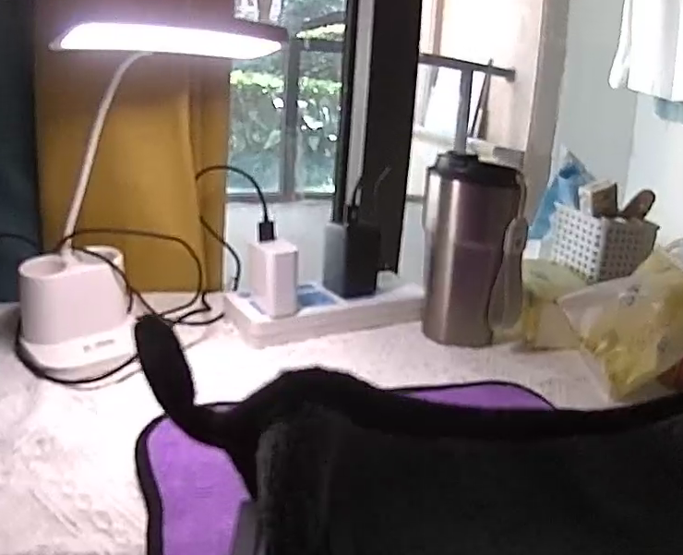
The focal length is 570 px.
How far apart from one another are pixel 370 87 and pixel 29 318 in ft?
1.44

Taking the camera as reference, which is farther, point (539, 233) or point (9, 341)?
point (539, 233)

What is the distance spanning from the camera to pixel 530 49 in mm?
2219

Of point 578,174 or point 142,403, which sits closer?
point 142,403

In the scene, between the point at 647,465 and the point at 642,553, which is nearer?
the point at 642,553

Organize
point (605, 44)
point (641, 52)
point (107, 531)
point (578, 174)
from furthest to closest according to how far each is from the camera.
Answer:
point (605, 44), point (641, 52), point (578, 174), point (107, 531)

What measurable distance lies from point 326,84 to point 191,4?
6.047 feet

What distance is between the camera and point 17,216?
45.7cm

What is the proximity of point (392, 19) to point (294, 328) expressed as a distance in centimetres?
38.4

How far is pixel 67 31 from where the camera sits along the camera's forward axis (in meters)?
0.25

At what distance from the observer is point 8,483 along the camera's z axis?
266mm

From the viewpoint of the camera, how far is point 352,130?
2.206ft

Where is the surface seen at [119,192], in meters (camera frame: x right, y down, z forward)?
(-0.184, -0.077, 0.450)

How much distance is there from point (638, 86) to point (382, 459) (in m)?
2.02

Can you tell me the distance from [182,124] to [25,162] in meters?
0.15

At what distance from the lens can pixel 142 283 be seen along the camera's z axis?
1.620 feet

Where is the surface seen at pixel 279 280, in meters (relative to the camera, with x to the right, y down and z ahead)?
(-0.050, 0.002, 0.460)

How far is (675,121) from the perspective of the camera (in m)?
1.80

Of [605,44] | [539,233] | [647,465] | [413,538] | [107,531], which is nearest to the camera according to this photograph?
[413,538]

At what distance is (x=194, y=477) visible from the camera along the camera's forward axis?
0.961 ft

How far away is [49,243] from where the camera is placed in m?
0.47

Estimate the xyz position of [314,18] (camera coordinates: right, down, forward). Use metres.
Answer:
(-0.093, -1.125, 2.269)

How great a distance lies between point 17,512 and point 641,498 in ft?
0.97
